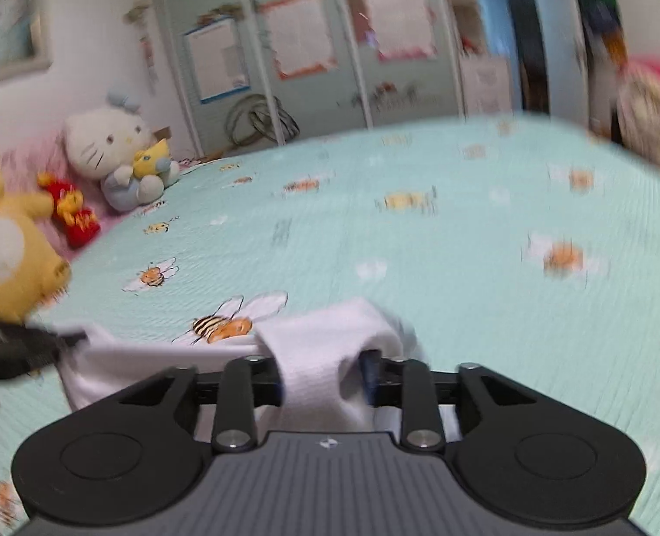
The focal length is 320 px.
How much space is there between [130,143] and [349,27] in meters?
1.593

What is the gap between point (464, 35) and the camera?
5.757 ft

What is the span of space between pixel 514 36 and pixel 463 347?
5.154 metres

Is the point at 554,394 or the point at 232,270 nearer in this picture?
the point at 554,394

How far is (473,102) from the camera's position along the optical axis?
1.924 meters

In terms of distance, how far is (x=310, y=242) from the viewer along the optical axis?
0.601m

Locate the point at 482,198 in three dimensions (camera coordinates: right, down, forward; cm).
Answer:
(31.9, -14.6, 61.6)

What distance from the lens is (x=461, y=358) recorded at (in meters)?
0.318

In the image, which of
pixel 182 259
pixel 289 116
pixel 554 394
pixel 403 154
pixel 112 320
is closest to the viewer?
pixel 554 394

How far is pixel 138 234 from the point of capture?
2.951ft

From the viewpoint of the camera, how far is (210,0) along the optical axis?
1656 mm

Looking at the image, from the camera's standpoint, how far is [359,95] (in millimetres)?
2039

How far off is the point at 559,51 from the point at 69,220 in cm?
349.9

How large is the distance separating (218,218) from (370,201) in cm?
40.8

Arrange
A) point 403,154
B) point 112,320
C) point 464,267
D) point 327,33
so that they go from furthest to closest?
point 327,33
point 403,154
point 112,320
point 464,267

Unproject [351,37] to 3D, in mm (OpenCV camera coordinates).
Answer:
(144, -1561, 1795)

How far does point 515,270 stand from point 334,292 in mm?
265

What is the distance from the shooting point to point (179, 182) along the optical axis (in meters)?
1.363

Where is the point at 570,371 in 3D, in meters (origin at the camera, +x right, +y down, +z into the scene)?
(0.252, 0.108, 0.257)

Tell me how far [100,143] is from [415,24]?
2007mm

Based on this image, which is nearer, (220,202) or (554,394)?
(554,394)

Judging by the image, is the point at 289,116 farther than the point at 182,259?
Yes

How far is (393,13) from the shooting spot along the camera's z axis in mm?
1651
